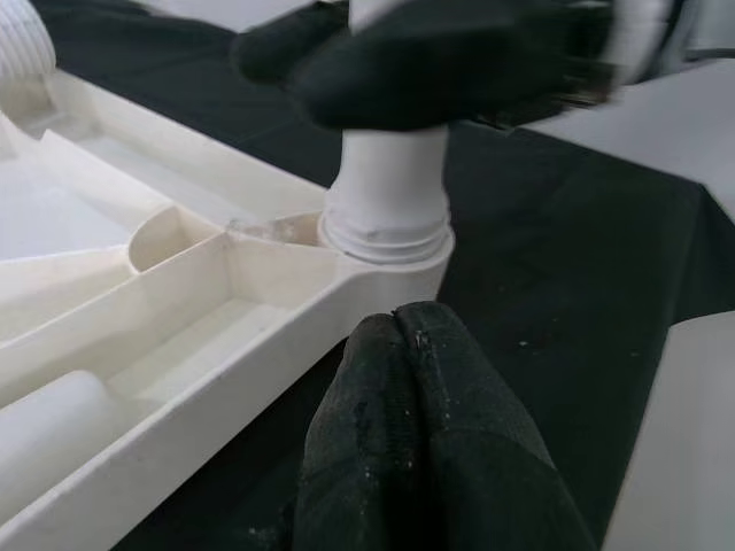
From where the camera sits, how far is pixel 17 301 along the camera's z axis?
0.546 ft

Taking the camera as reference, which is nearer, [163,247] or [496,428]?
[496,428]

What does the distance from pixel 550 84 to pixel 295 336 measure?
0.10 meters

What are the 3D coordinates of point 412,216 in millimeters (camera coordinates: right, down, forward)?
(13, -20, 163)

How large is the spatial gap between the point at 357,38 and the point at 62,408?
4.43 inches

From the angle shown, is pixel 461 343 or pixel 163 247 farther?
pixel 163 247

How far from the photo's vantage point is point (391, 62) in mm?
95

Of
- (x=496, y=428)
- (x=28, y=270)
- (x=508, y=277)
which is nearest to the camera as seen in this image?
(x=496, y=428)

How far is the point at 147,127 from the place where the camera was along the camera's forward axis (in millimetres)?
273

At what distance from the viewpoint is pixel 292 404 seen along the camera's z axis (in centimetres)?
16.9

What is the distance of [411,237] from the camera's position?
0.17 m

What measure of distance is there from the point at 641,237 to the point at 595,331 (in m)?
0.10

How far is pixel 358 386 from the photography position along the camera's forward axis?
69 mm

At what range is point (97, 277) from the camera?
171 mm

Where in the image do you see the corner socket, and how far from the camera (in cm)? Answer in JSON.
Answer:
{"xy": [385, 235], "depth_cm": 16.7}

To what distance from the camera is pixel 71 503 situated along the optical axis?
101 millimetres

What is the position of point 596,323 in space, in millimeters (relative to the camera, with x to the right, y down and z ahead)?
(102, 23, 216)

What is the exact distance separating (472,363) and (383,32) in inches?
2.65
